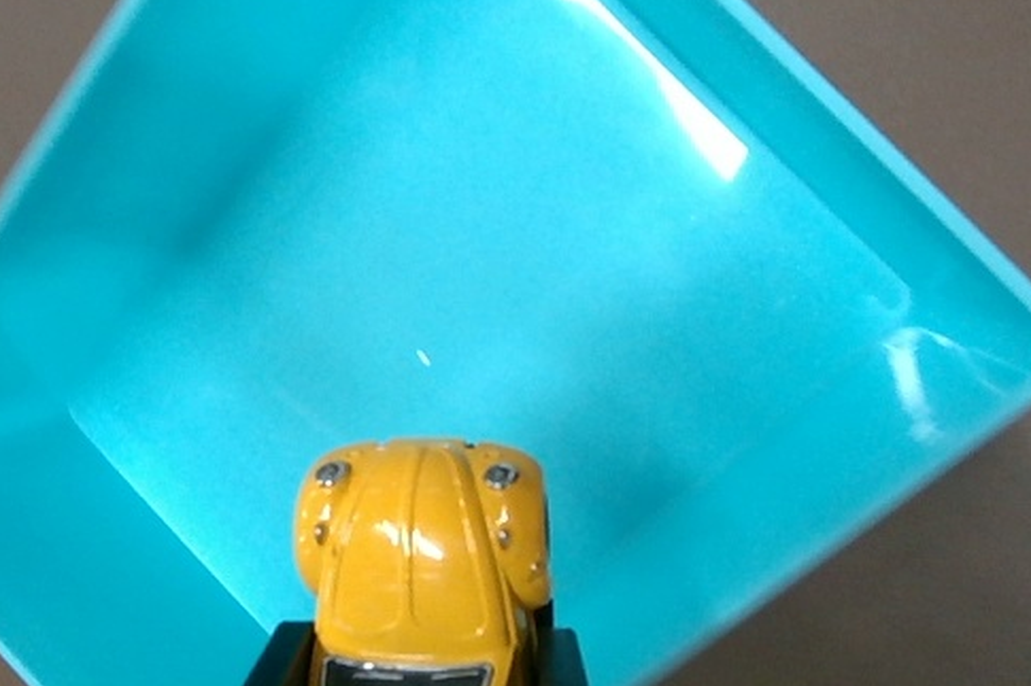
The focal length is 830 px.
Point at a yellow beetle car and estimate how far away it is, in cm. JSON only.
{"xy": [419, 534], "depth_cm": 14.7}
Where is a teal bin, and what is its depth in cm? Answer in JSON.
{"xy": [415, 151], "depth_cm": 32.1}
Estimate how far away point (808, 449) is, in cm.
26.9
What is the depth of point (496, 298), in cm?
32.5
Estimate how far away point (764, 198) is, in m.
0.290
